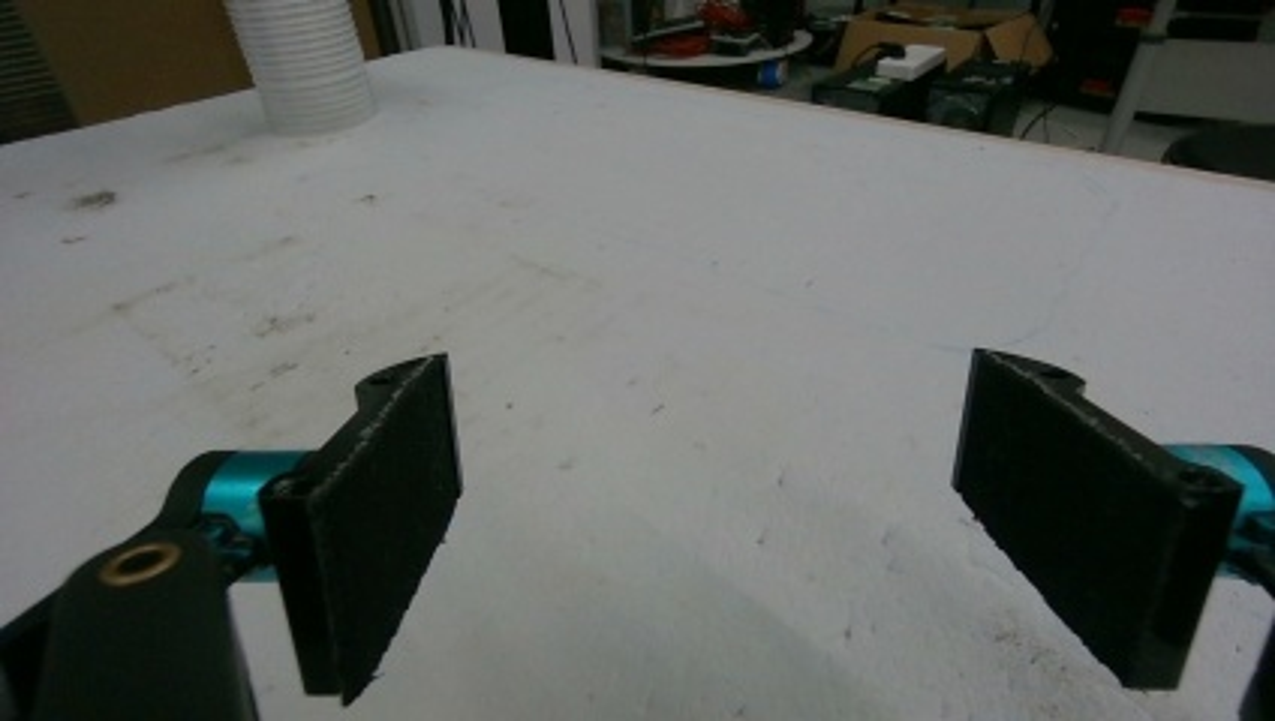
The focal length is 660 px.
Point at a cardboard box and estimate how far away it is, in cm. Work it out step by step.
Location: (975, 34)
Endpoints: (846, 39), (1044, 39)
Apparent size = 1044 - 846 = 198 px
Actual size ≈ 64.4 cm
Distance from the camera = focal length × actual size / apparent size = 660 × 64.4 / 198 = 214.7 cm
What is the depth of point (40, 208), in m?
0.345
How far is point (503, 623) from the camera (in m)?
0.140
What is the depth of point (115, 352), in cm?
22.9
